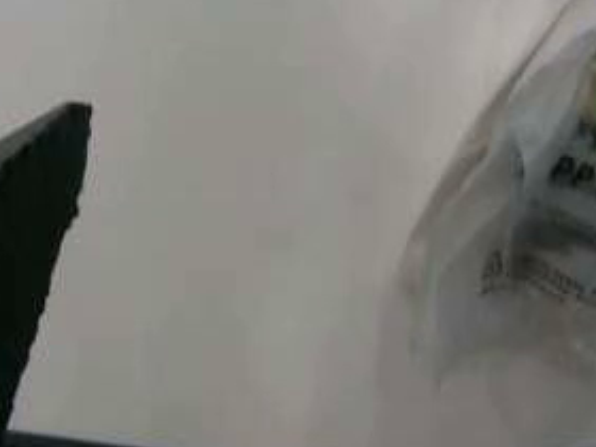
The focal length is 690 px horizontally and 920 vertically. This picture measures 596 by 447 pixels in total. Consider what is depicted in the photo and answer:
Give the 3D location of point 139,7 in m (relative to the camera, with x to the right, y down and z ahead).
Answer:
(-0.097, -0.099, 0.415)

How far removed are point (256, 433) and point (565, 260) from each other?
259 mm

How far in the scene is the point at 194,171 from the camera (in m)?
0.466

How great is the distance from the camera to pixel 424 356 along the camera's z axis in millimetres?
463

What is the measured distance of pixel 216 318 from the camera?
52.0cm

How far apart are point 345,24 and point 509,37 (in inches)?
4.06

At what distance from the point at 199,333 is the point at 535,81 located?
28.4 centimetres

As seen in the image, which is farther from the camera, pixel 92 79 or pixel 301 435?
pixel 301 435

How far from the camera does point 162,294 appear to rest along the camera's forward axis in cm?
50.9

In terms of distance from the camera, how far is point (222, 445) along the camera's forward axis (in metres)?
0.577

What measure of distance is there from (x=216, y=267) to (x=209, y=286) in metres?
0.014

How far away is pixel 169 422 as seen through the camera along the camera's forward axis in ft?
1.851

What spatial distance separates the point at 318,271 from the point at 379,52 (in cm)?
13.4

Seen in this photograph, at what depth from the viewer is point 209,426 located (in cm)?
56.9

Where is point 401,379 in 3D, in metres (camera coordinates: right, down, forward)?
(0.081, 0.090, 0.551)

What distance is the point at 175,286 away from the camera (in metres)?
0.507

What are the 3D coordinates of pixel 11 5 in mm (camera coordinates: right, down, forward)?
(-174, -100, 412)

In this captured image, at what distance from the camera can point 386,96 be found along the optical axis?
0.446 metres

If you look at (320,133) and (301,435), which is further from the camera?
(301,435)

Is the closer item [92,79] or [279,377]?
[92,79]

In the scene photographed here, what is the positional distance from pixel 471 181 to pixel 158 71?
19.9 centimetres
